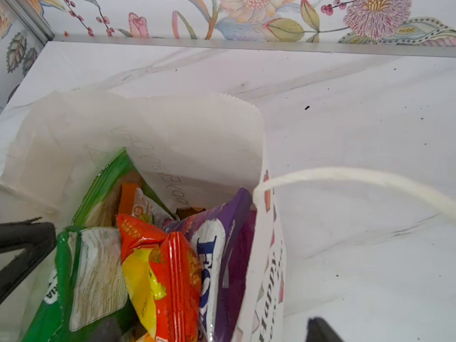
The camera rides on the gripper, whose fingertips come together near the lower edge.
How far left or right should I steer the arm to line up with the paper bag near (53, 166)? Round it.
About 11 centimetres to the left, I think.

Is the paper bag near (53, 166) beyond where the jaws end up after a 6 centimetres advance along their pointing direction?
Yes.

